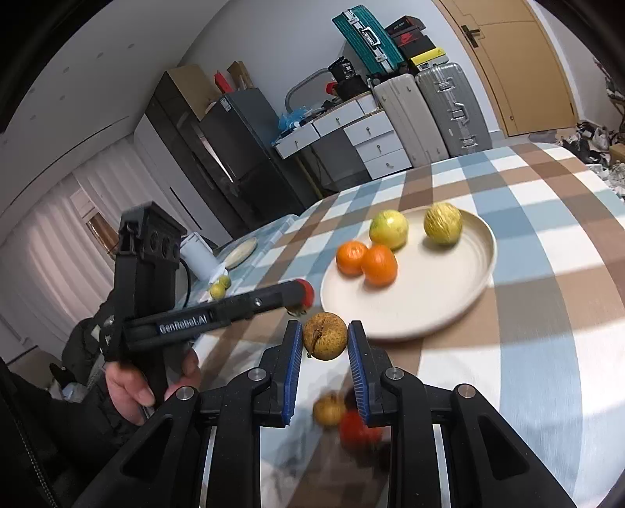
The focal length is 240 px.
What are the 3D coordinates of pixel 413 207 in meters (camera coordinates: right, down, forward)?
(0.158, -0.111, 0.393)

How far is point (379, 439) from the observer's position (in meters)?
0.137

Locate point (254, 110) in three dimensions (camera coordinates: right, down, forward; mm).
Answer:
(-746, -1737, 2099)

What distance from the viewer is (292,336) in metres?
0.103

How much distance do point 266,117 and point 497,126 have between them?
250.9 cm

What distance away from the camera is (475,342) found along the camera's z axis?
0.536ft

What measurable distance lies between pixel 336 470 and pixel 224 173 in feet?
10.298

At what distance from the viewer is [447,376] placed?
0.516ft

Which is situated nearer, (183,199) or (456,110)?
(456,110)

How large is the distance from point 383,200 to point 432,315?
0.333 metres

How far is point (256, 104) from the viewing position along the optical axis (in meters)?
2.129

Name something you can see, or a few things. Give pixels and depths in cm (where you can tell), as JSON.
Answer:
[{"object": "brown speckled fruit", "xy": [325, 341], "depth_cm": 11.1}, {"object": "checked table", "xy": [547, 351]}]

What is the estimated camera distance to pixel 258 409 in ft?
0.207

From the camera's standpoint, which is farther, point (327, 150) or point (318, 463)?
point (327, 150)

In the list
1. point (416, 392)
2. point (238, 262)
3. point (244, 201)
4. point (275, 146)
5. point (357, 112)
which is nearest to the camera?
point (416, 392)

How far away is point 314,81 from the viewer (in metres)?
1.931

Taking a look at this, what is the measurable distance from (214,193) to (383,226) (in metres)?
3.294

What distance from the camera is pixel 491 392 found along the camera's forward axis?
12.4 centimetres
